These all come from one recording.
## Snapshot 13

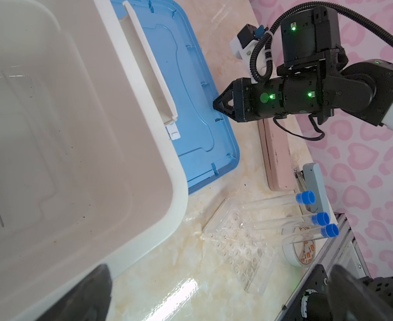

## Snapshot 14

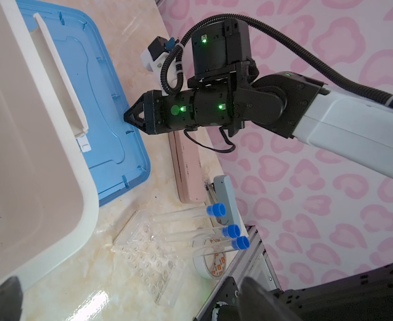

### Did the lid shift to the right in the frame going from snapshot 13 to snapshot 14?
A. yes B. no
B

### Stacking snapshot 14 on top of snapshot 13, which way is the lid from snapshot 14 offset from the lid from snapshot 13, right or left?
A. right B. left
B

